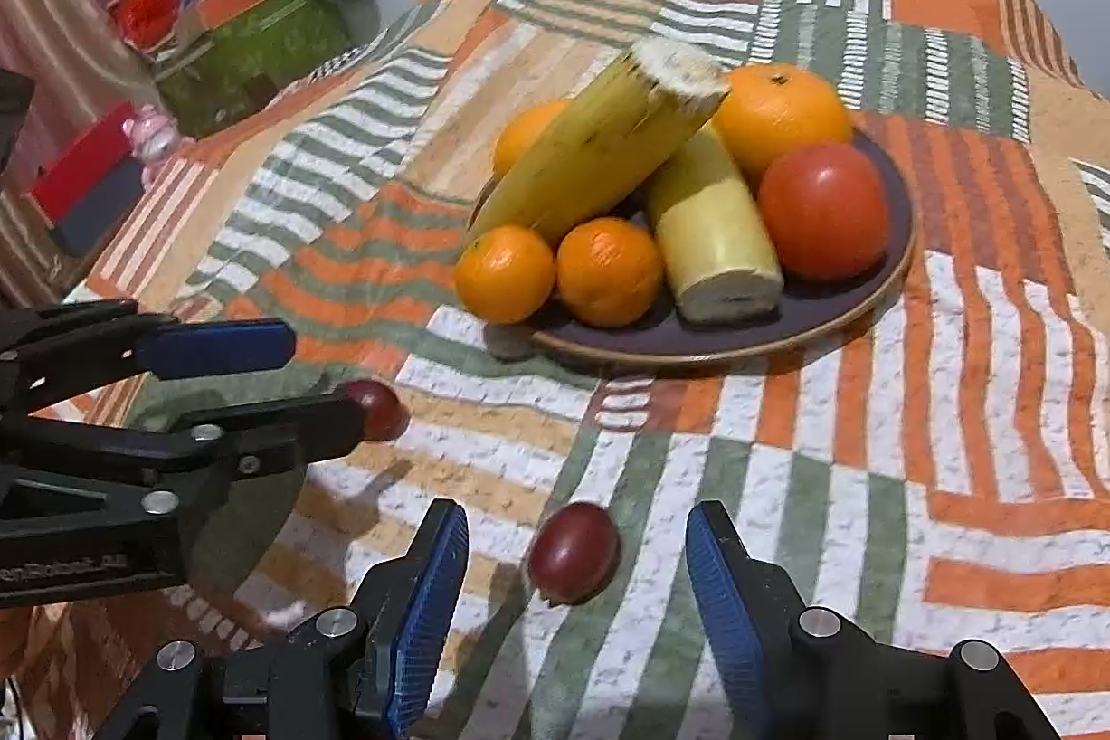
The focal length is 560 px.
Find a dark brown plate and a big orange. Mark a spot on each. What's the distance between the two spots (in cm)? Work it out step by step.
Dark brown plate: pixel (812, 309), depth ≈ 17.4 cm
Big orange: pixel (611, 269), depth ≈ 17.8 cm
Offset in the image plane ≈ 6.9 cm
Depth offset = 17.8 - 17.4 = 0.4 cm
Total distance = √(offset in the image plane² + depth offset²) = √(6.9² + 0.4²) = 6.9 cm
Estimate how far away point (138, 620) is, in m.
0.127
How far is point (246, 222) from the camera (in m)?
0.320
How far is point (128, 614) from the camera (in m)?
0.128
